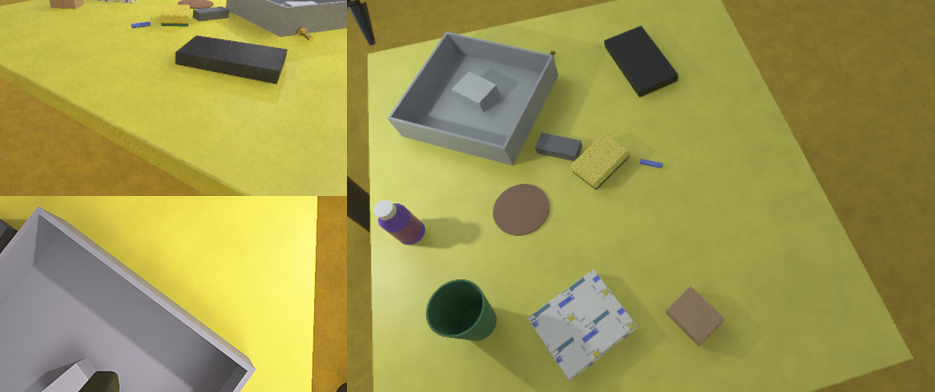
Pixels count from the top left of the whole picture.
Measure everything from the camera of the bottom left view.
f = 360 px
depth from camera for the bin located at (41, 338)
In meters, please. 0.395 meters
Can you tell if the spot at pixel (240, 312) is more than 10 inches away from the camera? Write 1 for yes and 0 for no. 1
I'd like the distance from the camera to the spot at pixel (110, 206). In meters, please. 0.391 meters
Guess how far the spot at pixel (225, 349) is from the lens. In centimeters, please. 31.6 centimeters
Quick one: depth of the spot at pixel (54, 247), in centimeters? 39.4 centimeters
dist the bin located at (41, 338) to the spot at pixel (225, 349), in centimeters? 19.9 centimeters
